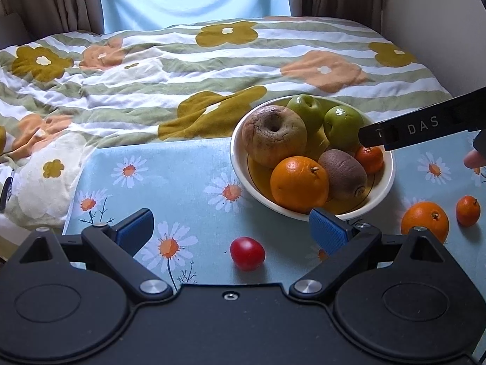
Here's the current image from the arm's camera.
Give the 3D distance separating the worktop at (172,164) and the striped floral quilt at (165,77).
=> 61.3 centimeters.
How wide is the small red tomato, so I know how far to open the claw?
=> 3.0 centimeters.
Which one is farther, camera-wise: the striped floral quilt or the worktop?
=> The striped floral quilt.
